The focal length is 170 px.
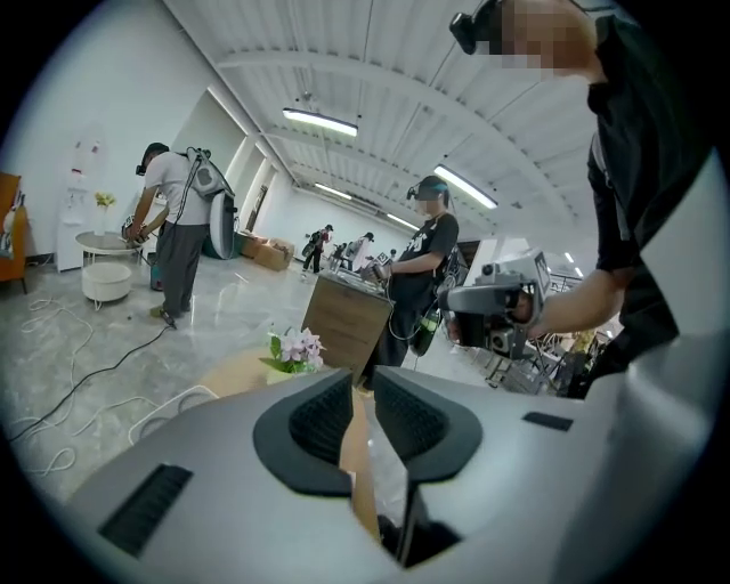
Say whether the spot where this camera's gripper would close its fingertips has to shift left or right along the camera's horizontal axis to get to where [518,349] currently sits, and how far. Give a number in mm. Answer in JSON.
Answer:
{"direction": "right", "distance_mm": 189}

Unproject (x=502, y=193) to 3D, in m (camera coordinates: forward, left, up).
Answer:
(2.178, -2.322, 1.554)

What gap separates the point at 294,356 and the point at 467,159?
3023 millimetres

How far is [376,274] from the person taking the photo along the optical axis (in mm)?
984

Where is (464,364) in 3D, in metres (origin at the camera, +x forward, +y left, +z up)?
(2.209, -1.519, -1.158)

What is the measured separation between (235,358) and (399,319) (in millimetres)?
857

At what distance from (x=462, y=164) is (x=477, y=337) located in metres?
3.001

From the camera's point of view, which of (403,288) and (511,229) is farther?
(511,229)

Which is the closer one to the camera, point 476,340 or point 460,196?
point 476,340

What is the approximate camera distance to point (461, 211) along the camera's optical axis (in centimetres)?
322.6

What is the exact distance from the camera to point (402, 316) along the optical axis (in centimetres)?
102.0

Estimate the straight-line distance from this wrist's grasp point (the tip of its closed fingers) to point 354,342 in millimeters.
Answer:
946

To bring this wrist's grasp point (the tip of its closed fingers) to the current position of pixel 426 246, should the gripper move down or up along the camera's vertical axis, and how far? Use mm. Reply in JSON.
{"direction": "up", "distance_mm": 288}

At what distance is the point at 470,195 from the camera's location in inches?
108.19

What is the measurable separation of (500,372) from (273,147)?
5.998m

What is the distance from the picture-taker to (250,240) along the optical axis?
3.273 m

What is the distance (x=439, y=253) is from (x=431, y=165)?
2.533 m

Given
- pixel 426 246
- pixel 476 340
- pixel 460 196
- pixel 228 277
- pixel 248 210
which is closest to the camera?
pixel 476 340

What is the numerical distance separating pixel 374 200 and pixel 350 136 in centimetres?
214.7

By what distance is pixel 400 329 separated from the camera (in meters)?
1.041

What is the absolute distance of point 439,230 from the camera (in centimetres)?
92.1

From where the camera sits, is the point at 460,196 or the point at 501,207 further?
the point at 460,196

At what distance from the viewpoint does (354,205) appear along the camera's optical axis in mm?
4632

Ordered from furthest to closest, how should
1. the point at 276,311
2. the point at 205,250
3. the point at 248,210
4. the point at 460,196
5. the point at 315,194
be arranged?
the point at 315,194, the point at 248,210, the point at 460,196, the point at 205,250, the point at 276,311

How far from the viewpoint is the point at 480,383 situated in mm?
1759

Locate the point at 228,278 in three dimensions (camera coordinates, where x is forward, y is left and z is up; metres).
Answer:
(2.097, 1.911, 0.111)

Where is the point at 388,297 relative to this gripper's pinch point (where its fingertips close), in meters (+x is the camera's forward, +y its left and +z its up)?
(0.896, -0.145, -0.008)
